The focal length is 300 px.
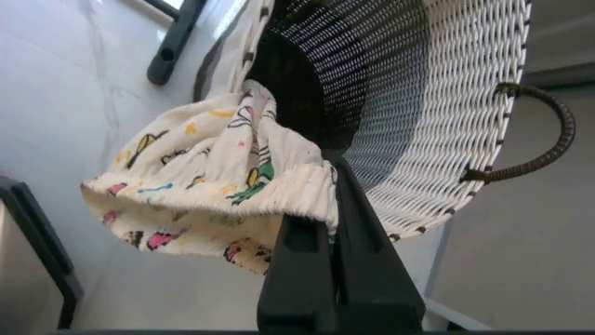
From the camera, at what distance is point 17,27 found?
1.599 feet

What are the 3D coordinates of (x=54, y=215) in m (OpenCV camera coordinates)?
(-0.416, 0.084, 0.517)

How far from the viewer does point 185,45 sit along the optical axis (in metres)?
0.604

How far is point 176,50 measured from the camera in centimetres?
57.6

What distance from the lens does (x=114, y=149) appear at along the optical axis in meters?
0.556

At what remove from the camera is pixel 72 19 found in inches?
20.47

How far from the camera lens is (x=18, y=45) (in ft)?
1.602

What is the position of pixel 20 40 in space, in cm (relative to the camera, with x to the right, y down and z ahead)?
(-44.8, -20.7, 49.0)

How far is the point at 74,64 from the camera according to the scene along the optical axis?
1.719ft

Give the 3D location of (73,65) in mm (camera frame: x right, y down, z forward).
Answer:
(-386, -177, 523)

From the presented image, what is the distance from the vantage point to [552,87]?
3.149 ft

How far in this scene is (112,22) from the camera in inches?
21.54
